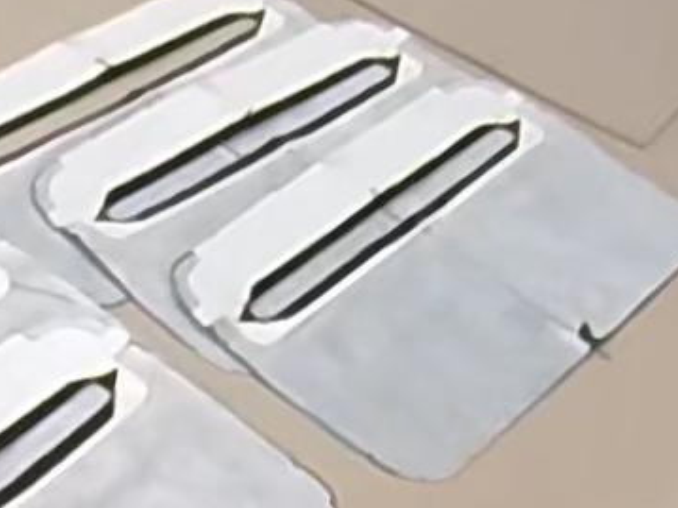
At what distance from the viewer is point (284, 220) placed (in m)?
0.53

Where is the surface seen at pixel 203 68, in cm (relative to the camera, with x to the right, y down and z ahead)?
(-5.9, -7.9, 58.8)

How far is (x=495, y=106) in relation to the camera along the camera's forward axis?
23.56 inches

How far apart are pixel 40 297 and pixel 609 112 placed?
0.887 ft

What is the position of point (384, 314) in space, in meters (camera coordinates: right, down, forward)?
(0.016, 0.022, 0.499)

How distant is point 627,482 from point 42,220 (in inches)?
9.08

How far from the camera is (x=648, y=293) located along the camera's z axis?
529mm

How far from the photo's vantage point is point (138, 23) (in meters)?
0.61

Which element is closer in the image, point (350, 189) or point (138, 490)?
point (138, 490)

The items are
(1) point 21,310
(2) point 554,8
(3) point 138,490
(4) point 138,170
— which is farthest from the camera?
(2) point 554,8

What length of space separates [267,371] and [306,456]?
0.04 m

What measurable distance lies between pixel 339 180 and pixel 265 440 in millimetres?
135

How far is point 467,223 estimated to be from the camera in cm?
54.0

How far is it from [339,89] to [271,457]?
0.20 meters

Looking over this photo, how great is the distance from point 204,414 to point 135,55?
203 mm

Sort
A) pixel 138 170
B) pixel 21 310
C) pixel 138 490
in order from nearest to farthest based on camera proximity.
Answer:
pixel 138 490 → pixel 21 310 → pixel 138 170

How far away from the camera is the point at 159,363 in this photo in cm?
46.1

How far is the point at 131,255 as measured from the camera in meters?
0.50

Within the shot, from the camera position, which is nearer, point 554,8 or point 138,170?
point 138,170

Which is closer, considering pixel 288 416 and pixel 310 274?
pixel 288 416

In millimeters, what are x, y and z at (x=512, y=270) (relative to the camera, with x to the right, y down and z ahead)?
(66, 7, 526)

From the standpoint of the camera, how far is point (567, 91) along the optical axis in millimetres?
614

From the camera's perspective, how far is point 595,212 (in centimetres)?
55.9
